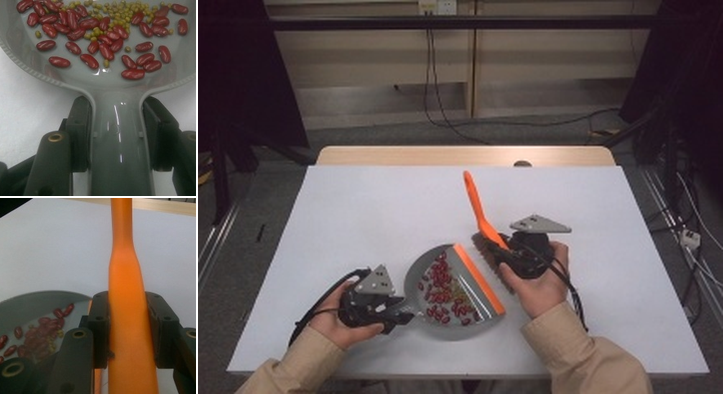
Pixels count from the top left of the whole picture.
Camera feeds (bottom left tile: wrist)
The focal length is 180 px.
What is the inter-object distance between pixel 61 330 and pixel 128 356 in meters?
0.136

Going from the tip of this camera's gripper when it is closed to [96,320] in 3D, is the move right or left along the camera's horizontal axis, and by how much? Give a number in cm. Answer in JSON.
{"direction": "left", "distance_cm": 1.8}

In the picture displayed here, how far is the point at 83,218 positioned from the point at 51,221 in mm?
75

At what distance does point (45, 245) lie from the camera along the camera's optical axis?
0.331 meters

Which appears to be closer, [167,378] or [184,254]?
[167,378]

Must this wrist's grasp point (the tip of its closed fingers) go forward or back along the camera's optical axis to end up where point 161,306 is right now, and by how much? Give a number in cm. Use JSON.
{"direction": "back", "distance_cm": 2.6}

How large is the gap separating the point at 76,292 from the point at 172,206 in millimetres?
309

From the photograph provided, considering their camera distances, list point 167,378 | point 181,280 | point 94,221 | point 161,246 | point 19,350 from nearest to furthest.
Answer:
point 167,378
point 19,350
point 181,280
point 161,246
point 94,221

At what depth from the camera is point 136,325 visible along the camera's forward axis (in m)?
0.087

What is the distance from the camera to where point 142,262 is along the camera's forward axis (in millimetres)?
253

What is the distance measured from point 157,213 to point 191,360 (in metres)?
0.346

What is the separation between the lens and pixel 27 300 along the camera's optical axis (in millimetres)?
218

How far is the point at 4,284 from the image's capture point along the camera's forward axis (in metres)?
0.280

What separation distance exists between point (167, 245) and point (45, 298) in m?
0.195

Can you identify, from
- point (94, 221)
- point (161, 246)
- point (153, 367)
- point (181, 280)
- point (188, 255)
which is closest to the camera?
point (153, 367)

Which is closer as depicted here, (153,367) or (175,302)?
(153,367)

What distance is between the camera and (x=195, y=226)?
287 millimetres

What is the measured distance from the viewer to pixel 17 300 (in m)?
0.215

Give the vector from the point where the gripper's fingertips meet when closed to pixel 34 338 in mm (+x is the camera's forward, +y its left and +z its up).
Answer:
(91, 87, -42)

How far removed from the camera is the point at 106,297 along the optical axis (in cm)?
11.0

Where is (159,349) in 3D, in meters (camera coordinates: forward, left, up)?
(0.076, -0.027, -0.024)

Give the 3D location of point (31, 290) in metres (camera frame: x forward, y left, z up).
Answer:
(0.258, 0.093, 0.008)

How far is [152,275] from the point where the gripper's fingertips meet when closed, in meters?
0.139

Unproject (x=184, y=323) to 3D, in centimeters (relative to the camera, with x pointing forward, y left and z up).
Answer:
(18.1, -9.2, -2.9)

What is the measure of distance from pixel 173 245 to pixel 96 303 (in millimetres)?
225

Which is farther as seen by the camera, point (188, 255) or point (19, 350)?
point (188, 255)

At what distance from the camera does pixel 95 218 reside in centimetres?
36.5
